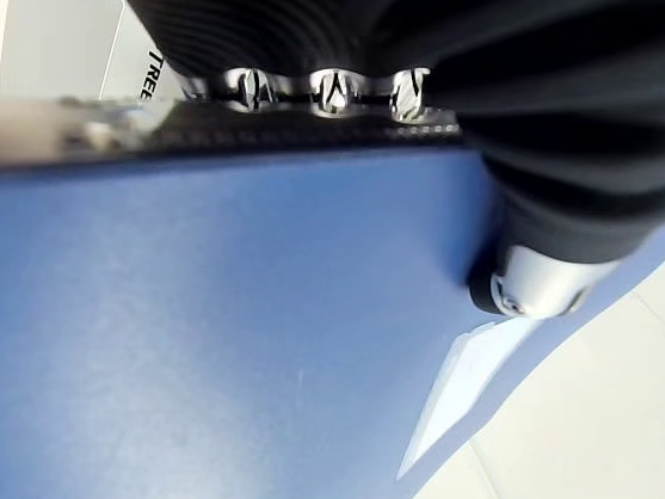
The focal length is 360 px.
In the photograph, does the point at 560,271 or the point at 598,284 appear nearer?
the point at 560,271

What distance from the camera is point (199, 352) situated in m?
0.069

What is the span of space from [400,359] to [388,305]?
0.028 meters

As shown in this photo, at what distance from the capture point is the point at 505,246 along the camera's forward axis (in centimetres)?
8.3

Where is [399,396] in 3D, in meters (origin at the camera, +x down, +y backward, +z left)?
(0.050, -0.120, -0.023)

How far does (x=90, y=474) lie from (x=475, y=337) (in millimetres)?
107

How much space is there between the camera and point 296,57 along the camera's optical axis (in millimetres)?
62

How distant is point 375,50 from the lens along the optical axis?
0.061 meters

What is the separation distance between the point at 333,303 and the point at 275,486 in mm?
75

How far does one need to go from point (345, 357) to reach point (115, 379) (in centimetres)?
5.1

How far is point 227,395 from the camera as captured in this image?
0.261 ft

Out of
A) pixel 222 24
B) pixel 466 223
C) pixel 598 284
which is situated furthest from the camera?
pixel 598 284

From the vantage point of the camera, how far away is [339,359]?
3.67 inches

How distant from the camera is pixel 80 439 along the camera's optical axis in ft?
0.222

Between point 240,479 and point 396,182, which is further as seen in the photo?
point 240,479

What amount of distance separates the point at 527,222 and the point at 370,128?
38mm

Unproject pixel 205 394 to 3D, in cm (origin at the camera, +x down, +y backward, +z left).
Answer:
(3.0, -7.6, 2.6)

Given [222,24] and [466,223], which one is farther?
[466,223]

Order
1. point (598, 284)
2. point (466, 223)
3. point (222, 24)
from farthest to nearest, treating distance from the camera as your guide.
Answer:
point (598, 284) > point (466, 223) > point (222, 24)

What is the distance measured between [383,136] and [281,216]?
0.023 m

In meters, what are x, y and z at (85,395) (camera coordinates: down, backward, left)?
(0.025, -0.063, 0.042)

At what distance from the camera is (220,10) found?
0.056 meters

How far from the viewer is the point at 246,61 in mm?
62
